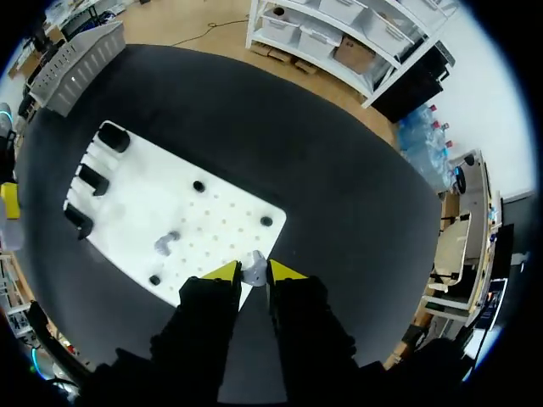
Identify whichever of the spot at 340,241 and the spot at 141,177 lies farther from the camera.
Answer: spot at 340,241
Identify whichever of the spot at 208,162 and the spot at 362,107 lies farther from the camera.
Answer: spot at 362,107
Identify whichever of the spot at 349,72 and the spot at 159,331 lies farther from the camera.
Answer: spot at 349,72
Report the point-to-point distance between the spot at 183,63 and the spot at 349,72. Measure in centimetres. Just the number.
Answer: 147
So how far is the spot at 159,331 from the spot at 141,177? Measure in centimetres. Just the number.
Answer: 20
Measure the spot at 340,241 to the spot at 362,107, straight line. Measure in centimetres. Just the number.
Answer: 152
